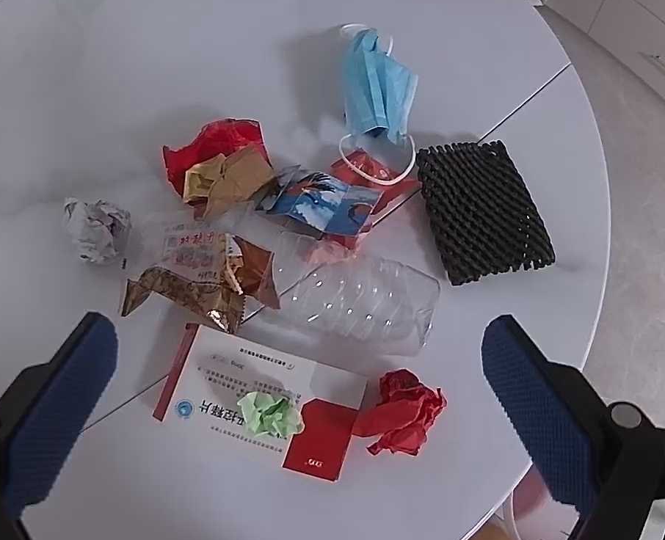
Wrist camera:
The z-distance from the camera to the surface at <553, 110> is 44.4 centimeters.
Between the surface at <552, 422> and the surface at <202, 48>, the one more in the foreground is the surface at <552, 422>.
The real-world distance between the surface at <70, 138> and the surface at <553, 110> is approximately 52.8 centimeters.
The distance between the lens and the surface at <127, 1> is 48.5 centimeters.
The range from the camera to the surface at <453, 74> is 45.4 centimeters.
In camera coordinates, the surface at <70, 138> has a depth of 39.7 centimeters.
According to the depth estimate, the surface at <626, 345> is 111.2 centimeters from the camera.
